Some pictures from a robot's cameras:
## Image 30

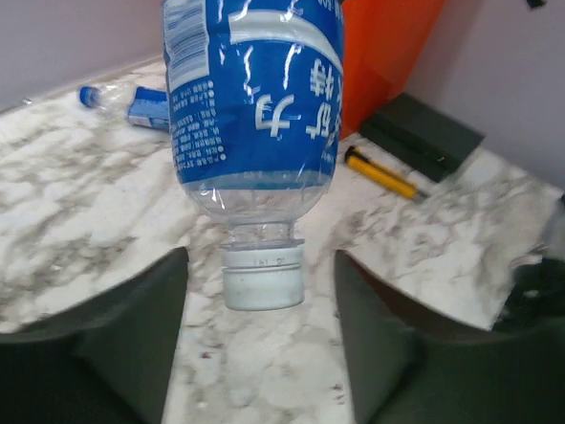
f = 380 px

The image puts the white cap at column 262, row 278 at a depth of 123mm.
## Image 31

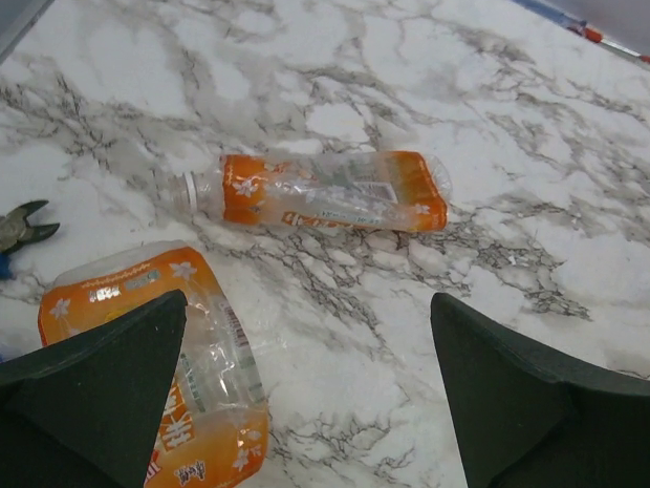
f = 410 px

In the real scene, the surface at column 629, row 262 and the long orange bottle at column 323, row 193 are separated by 324mm, point to point.
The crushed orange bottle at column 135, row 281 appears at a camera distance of 233mm.
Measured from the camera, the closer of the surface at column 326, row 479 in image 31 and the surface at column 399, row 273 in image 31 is the surface at column 326, row 479 in image 31.
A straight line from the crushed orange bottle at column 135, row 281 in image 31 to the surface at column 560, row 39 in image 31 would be 513mm long.
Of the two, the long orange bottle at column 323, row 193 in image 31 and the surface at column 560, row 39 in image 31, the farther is the surface at column 560, row 39 in image 31.
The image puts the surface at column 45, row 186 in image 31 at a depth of 309mm.
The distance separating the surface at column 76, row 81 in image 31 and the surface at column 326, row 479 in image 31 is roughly 369mm.
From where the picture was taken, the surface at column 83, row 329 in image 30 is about 71mm away.
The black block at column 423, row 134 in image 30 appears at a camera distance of 589mm.
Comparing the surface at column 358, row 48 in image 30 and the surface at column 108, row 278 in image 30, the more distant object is the surface at column 358, row 48 in image 30.
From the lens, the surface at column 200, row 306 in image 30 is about 408mm away.
